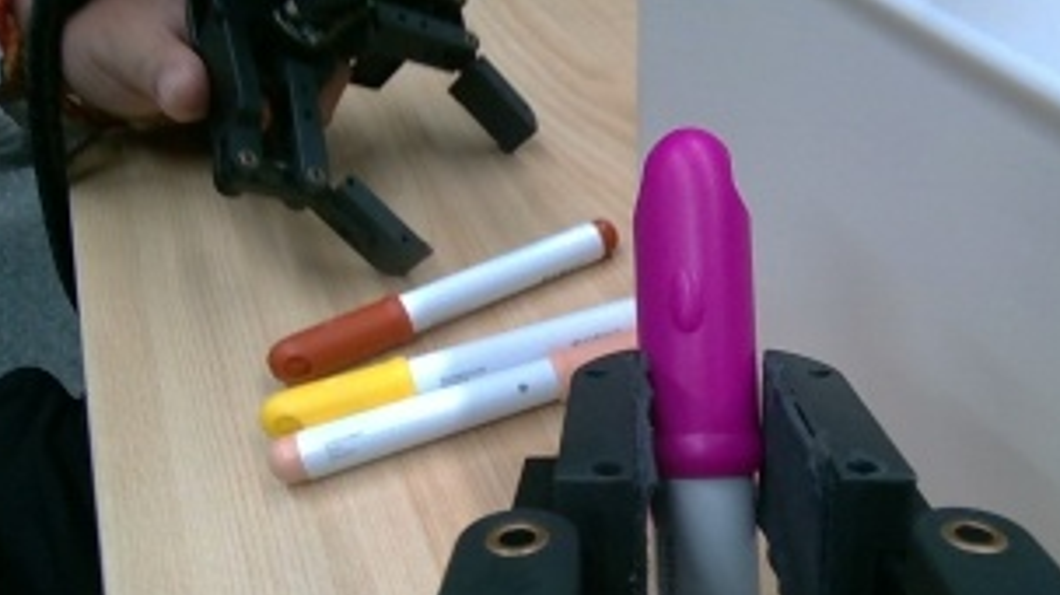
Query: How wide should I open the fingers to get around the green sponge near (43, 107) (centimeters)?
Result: Not in frame.
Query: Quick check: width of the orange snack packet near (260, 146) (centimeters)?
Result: No orange snack packet visible.
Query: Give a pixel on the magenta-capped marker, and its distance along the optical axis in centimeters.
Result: (694, 316), 10.9 cm
